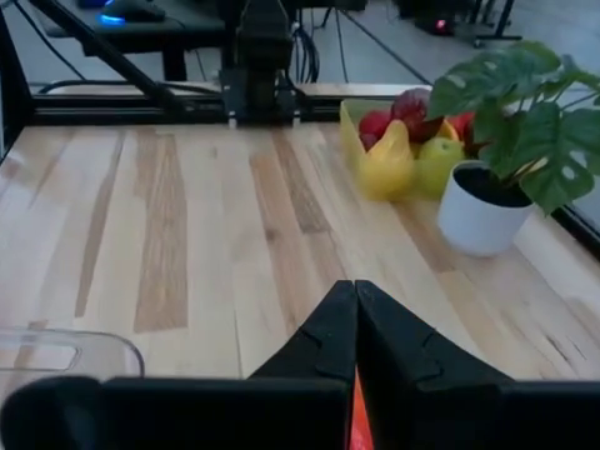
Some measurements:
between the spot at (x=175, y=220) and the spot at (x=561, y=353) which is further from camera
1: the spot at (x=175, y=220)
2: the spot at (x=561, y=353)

1

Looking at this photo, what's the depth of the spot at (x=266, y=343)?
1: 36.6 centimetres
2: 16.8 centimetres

1

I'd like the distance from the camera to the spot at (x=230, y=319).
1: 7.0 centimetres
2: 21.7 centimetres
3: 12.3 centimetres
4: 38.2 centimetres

4

